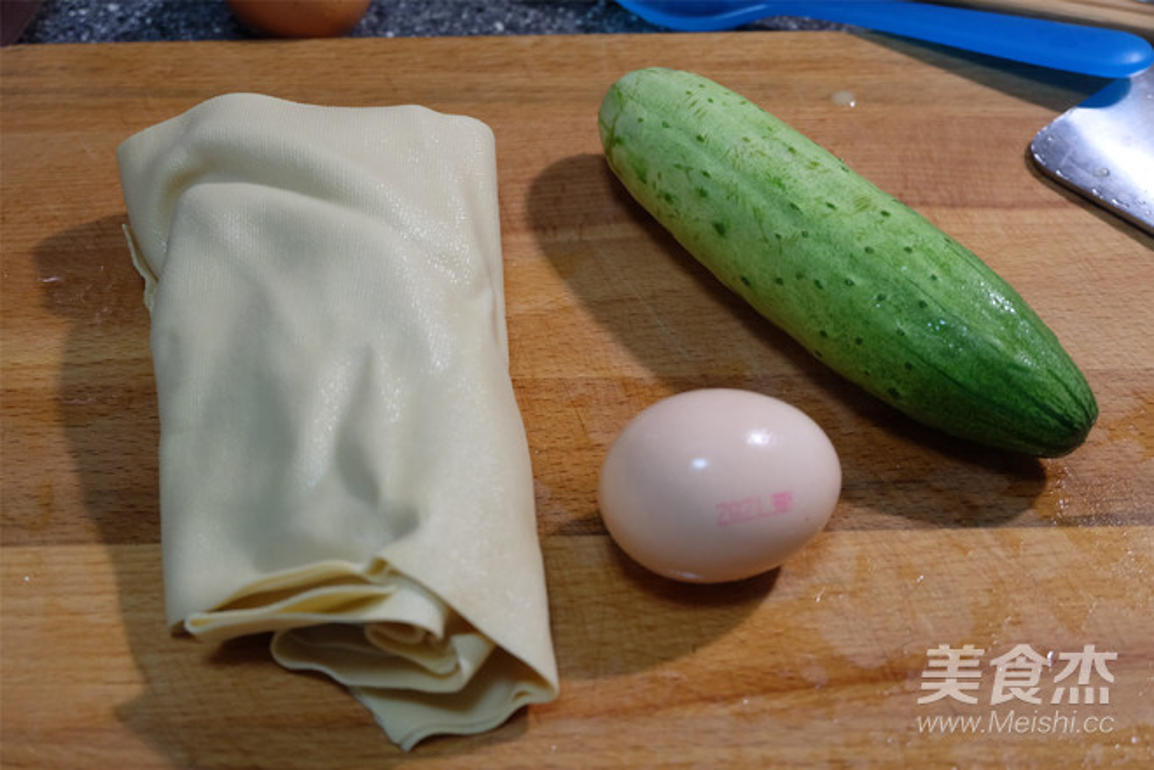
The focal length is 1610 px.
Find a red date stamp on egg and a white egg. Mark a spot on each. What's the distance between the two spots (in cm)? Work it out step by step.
Red date stamp on egg: at (754, 508), depth ≈ 36.1 cm
White egg: at (717, 485), depth ≈ 36.0 cm
Offset in the image plane ≈ 1.0 cm
Depth offset = 36.1 − 36.0 = 0.1 cm
Straight-line distance = √(offset in the image plane² + depth offset²) = √(1.0² + 0.1²) = 1.0 cm
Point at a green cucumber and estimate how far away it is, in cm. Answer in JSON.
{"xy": [843, 265], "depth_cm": 41.1}
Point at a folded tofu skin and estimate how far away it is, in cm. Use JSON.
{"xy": [343, 405], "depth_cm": 38.1}
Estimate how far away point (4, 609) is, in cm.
38.4
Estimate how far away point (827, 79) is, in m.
0.52
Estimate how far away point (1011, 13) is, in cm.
53.7
